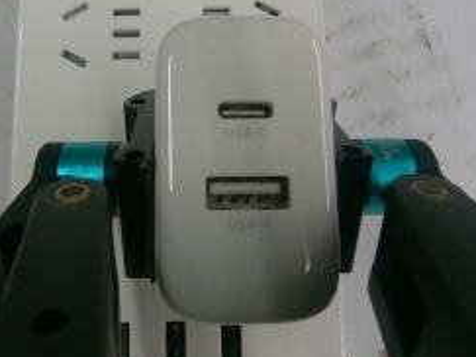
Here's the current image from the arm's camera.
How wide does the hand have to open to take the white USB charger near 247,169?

Around 3.5 cm.

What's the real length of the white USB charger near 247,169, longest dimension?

Around 6.1 cm.

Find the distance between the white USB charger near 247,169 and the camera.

Around 8.3 cm.

